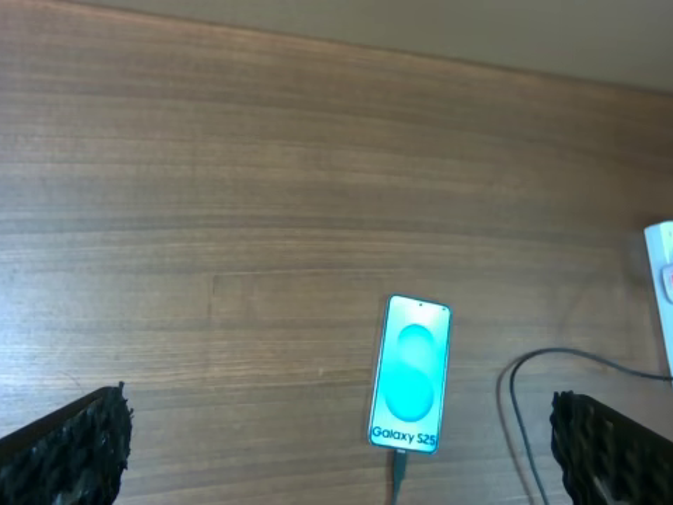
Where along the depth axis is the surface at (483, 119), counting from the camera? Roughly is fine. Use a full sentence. From where the picture was taken, the surface at (483, 119) is about 56 cm away.
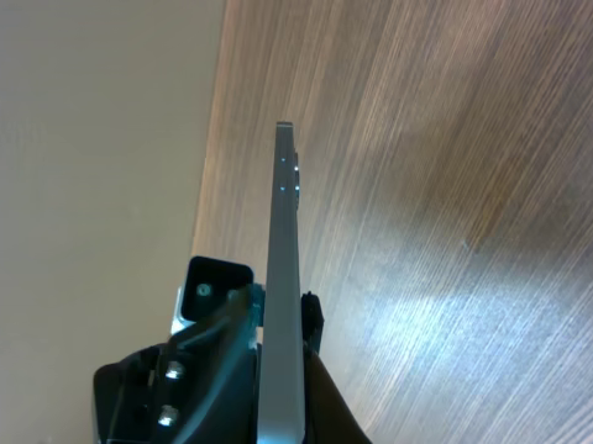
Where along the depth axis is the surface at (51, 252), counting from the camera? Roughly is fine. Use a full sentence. From where the picture was taken, the surface at (51, 252) is about 49 cm away.
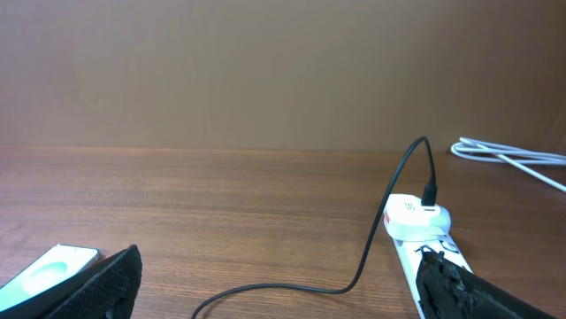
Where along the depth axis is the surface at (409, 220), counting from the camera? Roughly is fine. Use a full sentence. From where the picture was taken, the surface at (409, 220) is about 33 cm away.
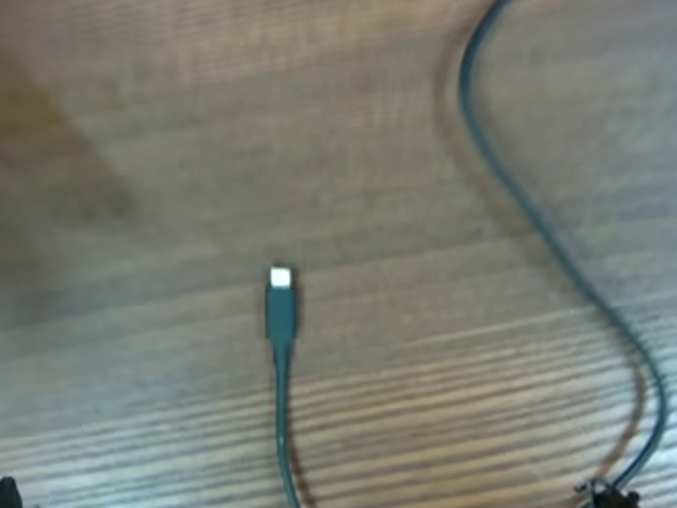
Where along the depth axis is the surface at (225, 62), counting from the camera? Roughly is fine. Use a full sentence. From where the picture was taken, the surface at (225, 62) is about 25 cm away.
